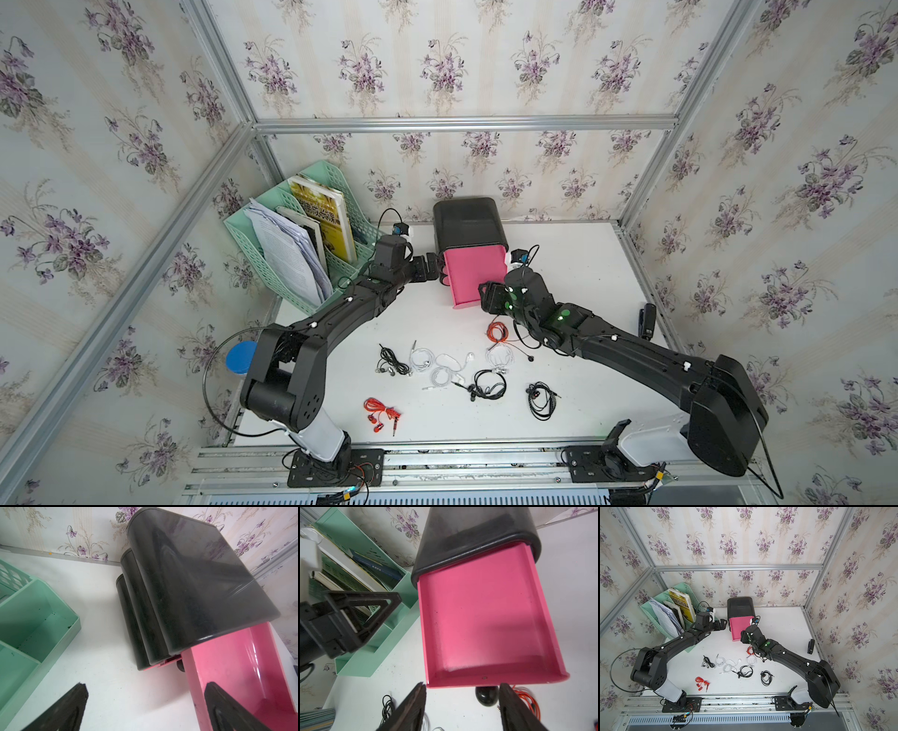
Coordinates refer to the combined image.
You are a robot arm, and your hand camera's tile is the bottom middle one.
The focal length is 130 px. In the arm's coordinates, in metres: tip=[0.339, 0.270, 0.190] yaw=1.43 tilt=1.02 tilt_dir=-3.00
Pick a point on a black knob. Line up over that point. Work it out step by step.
Black knob: at (485, 697)
Going straight down, the gripper lands at: (484, 690)
Offset right in the image ≈ 0.001 m
Offset up in the image ≈ -0.007 m
Image right, in the arm's axes = (cos(yaw), sin(yaw)) = (cos(1.43), sin(1.43)) = (0.140, 0.990)
Image up, in the arm's axes = (-sin(yaw), cos(yaw)) = (-0.990, 0.140)
Move = offset right × image right + offset up × image up = 0.001 × (0.140, 0.990) + (-0.007) × (-0.990, 0.140) = (0.007, 0.000) m
New position = tip + move = (0.339, 0.270) + (0.007, 0.000) = (0.346, 0.270) m
Length of the move = √(0.007² + 0.000²) = 0.007 m
Lined up already (within 0.02 m)? 0.007 < 0.02, so yes
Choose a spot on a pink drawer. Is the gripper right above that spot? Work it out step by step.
Pink drawer: at (483, 615)
Going straight down, the gripper lands at: (484, 690)
Offset right in the image ≈ 0.008 m
Offset up in the image ≈ 0.095 m
Image right, in the arm's axes = (cos(yaw), sin(yaw)) = (cos(1.43), sin(1.43)) = (0.140, 0.990)
Image up, in the arm's axes = (-sin(yaw), cos(yaw)) = (-0.990, 0.140)
Move = offset right × image right + offset up × image up = 0.008 × (0.140, 0.990) + 0.095 × (-0.990, 0.140) = (-0.093, 0.021) m
New position = tip + move = (0.339, 0.270) + (-0.093, 0.021) = (0.246, 0.291) m
Length of the move = √((-0.093)² + 0.021²) = 0.095 m
Lined up (within 0.02 m)? 0.095 ≥ 0.02, so no
